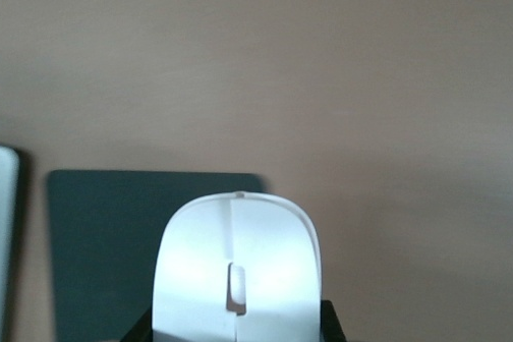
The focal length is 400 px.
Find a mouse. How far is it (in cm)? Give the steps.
Location: (237, 291)
Endpoints: (152, 307), (319, 307)
Size in the image = 319 − 152 = 167 px
Real size ≈ 5.9 cm
Distance from the camera = focal length × real size ÷ size in the image = 400 × 5.9 ÷ 167 = 14.1 cm
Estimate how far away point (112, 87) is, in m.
0.269
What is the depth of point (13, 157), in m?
0.271
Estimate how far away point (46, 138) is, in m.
0.279
